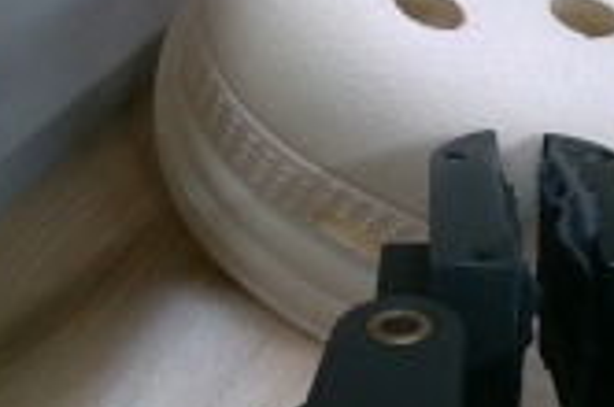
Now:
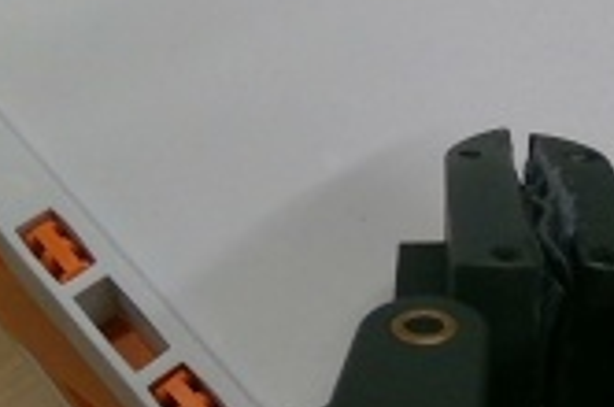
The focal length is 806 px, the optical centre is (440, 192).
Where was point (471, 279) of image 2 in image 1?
on the gripper
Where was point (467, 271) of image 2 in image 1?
on the gripper
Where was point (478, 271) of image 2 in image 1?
on the gripper
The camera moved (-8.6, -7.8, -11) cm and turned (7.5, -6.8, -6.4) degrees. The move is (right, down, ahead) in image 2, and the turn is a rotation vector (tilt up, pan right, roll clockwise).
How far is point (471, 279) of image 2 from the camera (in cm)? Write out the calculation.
Match in image 1: it moves with the camera, so can't triangulate
Depth ≈ 7.6 cm
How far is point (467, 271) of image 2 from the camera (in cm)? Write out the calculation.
Match in image 1: it moves with the camera, so can't triangulate
Depth ≈ 7.6 cm
